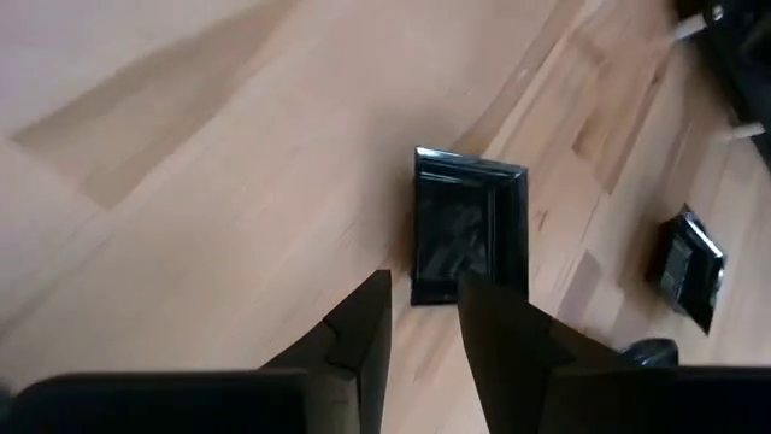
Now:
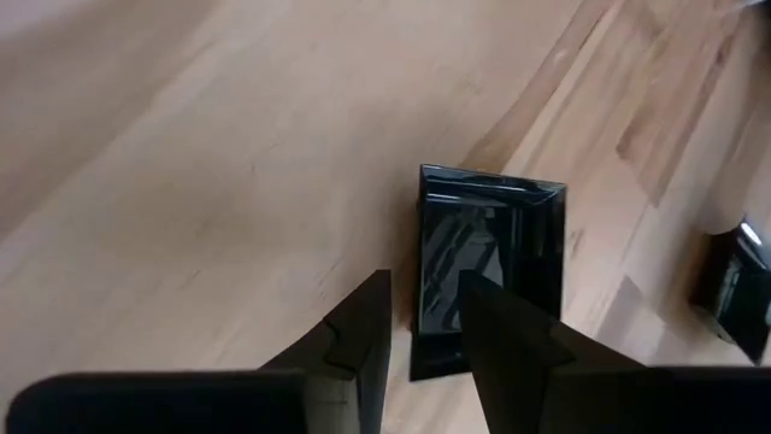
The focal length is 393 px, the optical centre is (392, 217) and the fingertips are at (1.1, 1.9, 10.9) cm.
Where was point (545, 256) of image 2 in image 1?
[516, 230]
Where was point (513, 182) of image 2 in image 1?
[489, 165]
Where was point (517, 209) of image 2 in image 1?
[491, 188]
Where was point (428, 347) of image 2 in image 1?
[424, 288]
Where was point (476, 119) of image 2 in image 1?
[460, 118]
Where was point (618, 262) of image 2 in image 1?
[579, 239]
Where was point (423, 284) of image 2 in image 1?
[420, 244]
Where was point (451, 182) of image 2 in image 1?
[439, 163]
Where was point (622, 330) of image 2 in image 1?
[585, 299]
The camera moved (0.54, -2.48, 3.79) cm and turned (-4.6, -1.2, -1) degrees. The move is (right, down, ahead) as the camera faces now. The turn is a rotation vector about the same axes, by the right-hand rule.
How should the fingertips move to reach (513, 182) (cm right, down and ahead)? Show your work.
In image 1: (489, 165)
Lens distortion: small
Corrected for the turn = (489, 165) rotated by (4.6, 1.2, 1) degrees = (500, 134)
Disparity in y = 134 - 182 = -48 px
Pixels from centre = 134 - 217 = -83 px
Depth = (focal length * move down - pixels from centre * move ahead) / disparity = (393 * (-2.48) - (-83) * 3.79) / (-48) = (-974.64 - (-314.57)) / (-48) = -660.07 / (-48) = 13.8 cm
Right of the camera = (x - centre x) * depth / focal length = (513 - 392) * 13.8 / 393 = 4.2 cm
Down from the camera = (y - centre y) * depth / focal length = (182 - 217) * 13.8 / 393 = -1.2 cm
From the fingertips = (right, down, depth) - fingertips = (4.2, -1.2, 13.8) - (1.1, 1.9, 10.9) = (3.1, -3.1, 2.9) cm
Is that point where the fingertips would close? no
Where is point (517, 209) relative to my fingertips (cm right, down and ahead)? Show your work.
In image 1: (491, 188)
Lens distortion: small
Corrected for the turn = (491, 188) rotated by (4.6, 1.2, 1) degrees = (502, 158)
Disparity in y = 158 - 209 = -51 px
Pixels from centre = 158 - 217 = -59 px
Depth = (focal length * move down - pixels from centre * move ahead) / disparity = (393 * (-2.48) - (-59) * 3.79) / (-51) = (-974.64 - (-223.61)) / (-51) = -751.03 / (-51) = 14.7 cm
Right of the camera = (x - centre x) * depth / focal length = (517 - 392) * 14.7 / 393 = 4.7 cm
Down from the camera = (y - centre y) * depth / focal length = (209 - 217) * 14.7 / 393 = -0.3 cm
From the fingertips = (right, down, depth) - fingertips = (4.7, -0.3, 14.7) - (1.1, 1.9, 10.9) = (3.6, -2.2, 3.8) cm
Is that point where the fingertips would close? no
